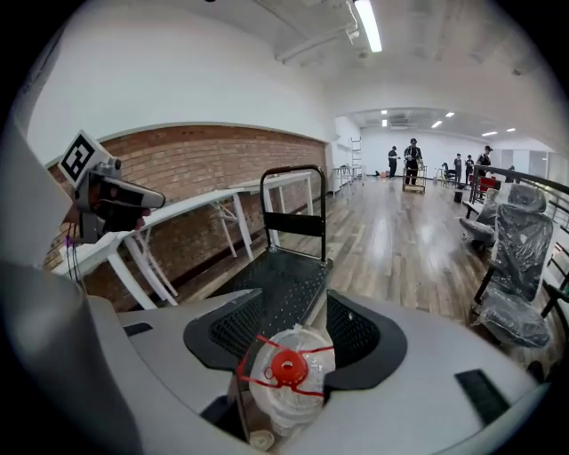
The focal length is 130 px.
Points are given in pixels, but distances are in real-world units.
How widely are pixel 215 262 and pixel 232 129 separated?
1.522 metres

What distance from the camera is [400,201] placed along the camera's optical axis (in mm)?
2440

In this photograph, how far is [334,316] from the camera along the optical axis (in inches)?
3.51

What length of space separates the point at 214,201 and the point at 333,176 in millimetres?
3201

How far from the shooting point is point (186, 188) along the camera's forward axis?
1.029m

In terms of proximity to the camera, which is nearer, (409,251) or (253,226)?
(409,251)

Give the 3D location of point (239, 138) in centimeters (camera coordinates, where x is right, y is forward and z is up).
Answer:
(-59.2, 135.6, 104.3)

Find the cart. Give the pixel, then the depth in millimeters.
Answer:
(272, 279), 844 millimeters

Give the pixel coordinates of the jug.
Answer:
[287,381]

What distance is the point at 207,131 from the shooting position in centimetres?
105.4

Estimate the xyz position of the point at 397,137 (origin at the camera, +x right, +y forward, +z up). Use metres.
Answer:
(4.189, 3.792, 3.489)

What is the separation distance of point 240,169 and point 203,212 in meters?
0.663

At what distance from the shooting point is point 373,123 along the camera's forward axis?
4.000 meters

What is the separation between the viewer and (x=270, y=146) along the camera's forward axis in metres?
1.752

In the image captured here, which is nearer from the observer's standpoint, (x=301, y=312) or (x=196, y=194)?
(x=301, y=312)

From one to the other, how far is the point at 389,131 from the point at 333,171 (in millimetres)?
3667

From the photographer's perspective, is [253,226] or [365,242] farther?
[253,226]

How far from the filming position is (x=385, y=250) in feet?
3.848

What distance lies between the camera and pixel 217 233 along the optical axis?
135.4cm
